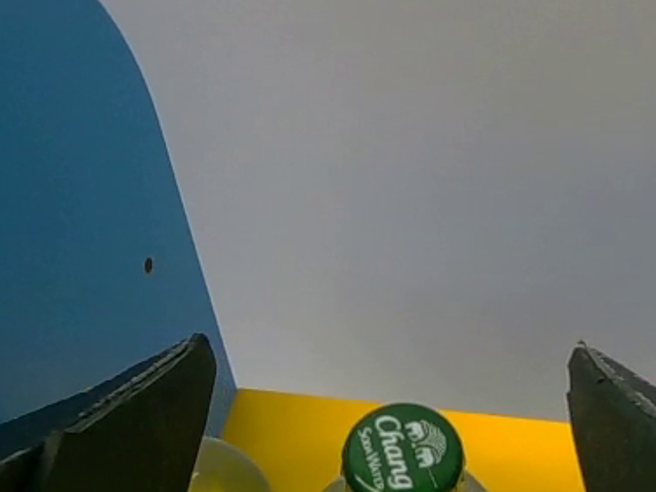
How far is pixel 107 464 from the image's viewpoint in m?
0.105

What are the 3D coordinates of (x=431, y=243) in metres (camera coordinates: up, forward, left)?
(0.001, 0.319, -0.049)

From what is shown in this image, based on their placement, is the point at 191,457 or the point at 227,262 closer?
the point at 191,457

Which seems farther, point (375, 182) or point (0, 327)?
point (375, 182)

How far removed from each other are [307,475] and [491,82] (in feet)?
0.654

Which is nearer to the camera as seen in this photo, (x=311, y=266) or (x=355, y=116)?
(x=355, y=116)

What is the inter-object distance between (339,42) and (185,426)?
0.593 ft

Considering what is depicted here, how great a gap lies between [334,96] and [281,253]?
0.093 metres

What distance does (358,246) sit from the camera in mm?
333

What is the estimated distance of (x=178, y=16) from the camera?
0.287 metres

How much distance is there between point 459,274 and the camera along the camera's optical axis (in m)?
0.326

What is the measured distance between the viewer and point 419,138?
28.8cm

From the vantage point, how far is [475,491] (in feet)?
0.589

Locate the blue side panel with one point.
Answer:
(0, 170)

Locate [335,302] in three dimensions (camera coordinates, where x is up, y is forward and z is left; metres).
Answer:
(-0.030, 0.359, -0.005)

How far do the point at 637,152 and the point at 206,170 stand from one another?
7.54 inches

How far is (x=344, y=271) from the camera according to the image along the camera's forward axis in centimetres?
34.5

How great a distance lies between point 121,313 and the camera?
23.2cm
